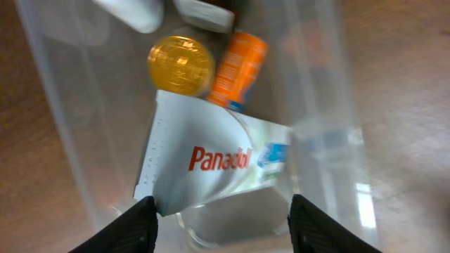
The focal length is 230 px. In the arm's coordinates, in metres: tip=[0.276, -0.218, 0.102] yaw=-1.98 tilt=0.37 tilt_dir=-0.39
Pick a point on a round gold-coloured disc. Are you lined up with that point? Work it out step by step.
Round gold-coloured disc: at (180, 62)
Spot straight below the gripper: (226, 153)
Error right in the picture ≈ -0.028 m
Error up in the picture ≈ 0.071 m
Picture right, in the arm's axes = (cos(yaw), sin(yaw)) = (cos(-1.98), sin(-1.98)) = (-0.398, -0.917)
Picture up, in the arm's axes = (-sin(yaw), cos(yaw)) = (0.917, -0.398)
Move = error right × picture right + error up × picture up = -0.028 × (-0.398, -0.917) + 0.071 × (0.917, -0.398) = (0.076, -0.003) m
New position = tip + move = (0.276, -0.218) + (0.076, -0.003) = (0.352, -0.221) m
Distance to move = √(0.076² + (-0.003)²) = 0.076 m
Lined up (within 0.02 m)? 0.076 ≥ 0.02, so no
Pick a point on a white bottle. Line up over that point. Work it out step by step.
White bottle: at (139, 13)
Spot straight below the gripper: (226, 153)
Error right in the picture ≈ -0.059 m
Error up in the picture ≈ 0.106 m
Picture right, in the arm's axes = (cos(yaw), sin(yaw)) = (cos(-1.98), sin(-1.98)) = (-0.398, -0.917)
Picture up, in the arm's axes = (-sin(yaw), cos(yaw)) = (0.917, -0.398)
Move = error right × picture right + error up × picture up = -0.059 × (-0.398, -0.917) + 0.106 × (0.917, -0.398) = (0.121, 0.012) m
New position = tip + move = (0.276, -0.218) + (0.121, 0.012) = (0.397, -0.206) m
Distance to move = √(0.121² + 0.012²) = 0.122 m
Lined up before moving (within 0.02 m)? 0.122 ≥ 0.02, so no
